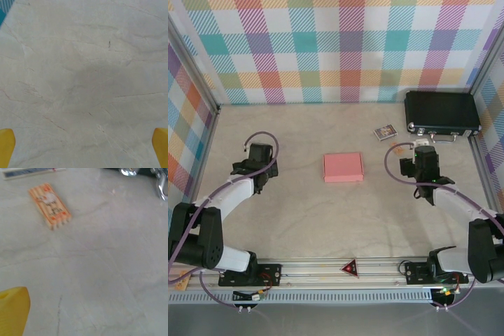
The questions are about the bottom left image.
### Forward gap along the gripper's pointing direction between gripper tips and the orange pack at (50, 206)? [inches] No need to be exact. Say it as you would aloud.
Six inches.

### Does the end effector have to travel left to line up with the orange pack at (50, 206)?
Yes.

